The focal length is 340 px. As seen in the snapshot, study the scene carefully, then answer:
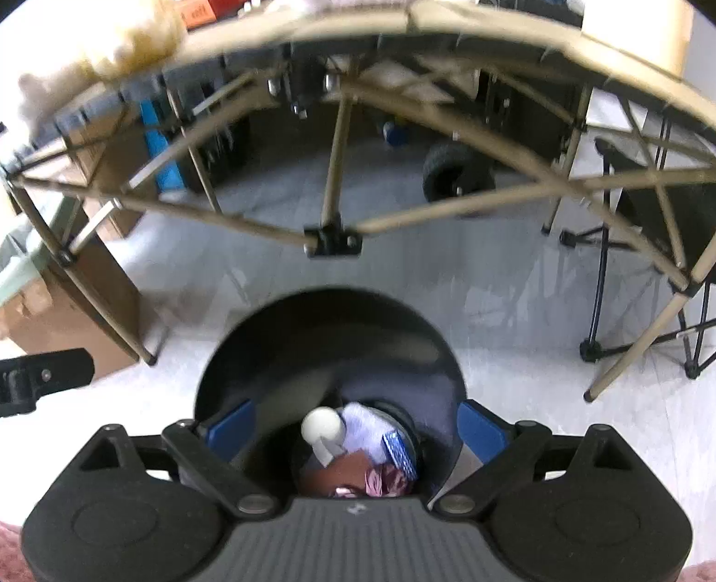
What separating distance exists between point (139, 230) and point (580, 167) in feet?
4.736

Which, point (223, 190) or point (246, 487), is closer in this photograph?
point (246, 487)

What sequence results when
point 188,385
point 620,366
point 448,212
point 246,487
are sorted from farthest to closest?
point 188,385
point 620,366
point 448,212
point 246,487

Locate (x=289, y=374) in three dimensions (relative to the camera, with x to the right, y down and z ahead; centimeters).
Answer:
(-8.1, 9.6, 38.5)

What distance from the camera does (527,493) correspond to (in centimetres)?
5.2

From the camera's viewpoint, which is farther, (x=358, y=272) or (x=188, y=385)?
(x=358, y=272)

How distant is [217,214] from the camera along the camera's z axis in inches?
11.01

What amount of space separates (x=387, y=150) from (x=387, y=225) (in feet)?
2.700

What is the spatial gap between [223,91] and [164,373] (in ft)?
1.865

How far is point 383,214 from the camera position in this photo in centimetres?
80.3

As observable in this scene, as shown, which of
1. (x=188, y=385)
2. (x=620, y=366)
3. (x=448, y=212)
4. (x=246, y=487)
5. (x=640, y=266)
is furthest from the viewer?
(x=640, y=266)

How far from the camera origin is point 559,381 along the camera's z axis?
1.661 ft

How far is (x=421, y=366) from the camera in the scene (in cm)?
32.9

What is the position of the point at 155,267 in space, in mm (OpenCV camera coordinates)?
(-514, -70, 765)

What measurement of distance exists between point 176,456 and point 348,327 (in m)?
0.287

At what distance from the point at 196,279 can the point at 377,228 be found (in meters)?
0.578

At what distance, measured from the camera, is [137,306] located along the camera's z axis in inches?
26.70

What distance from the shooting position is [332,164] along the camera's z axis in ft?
1.082

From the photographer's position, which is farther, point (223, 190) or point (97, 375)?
point (223, 190)

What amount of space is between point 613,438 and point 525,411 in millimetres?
484

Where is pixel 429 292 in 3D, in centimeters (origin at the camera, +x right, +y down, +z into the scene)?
(13.7, 0.3, 64.6)

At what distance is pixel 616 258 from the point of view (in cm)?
67.7

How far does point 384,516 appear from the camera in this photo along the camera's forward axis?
0.050 m
